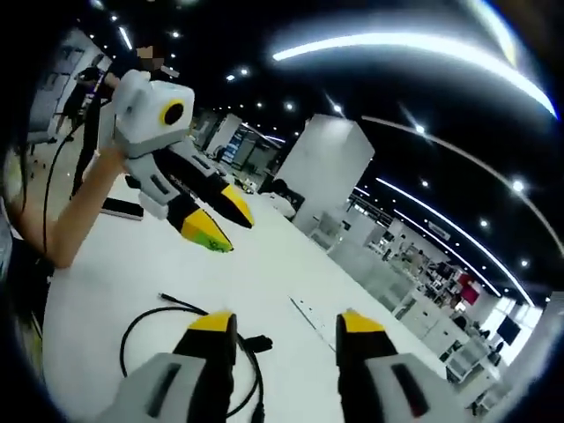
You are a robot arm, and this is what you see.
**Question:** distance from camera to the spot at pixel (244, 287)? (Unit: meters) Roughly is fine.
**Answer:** 0.43 m

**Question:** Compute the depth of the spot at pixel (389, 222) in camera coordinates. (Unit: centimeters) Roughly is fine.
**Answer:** 521 cm

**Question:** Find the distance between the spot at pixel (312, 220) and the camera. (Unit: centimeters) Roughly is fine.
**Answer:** 301 cm

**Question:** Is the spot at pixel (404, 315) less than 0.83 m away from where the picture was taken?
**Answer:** No

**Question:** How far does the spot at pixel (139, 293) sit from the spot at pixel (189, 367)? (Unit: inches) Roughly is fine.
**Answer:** 11 in

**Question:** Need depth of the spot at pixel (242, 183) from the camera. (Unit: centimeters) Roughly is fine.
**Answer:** 150 cm

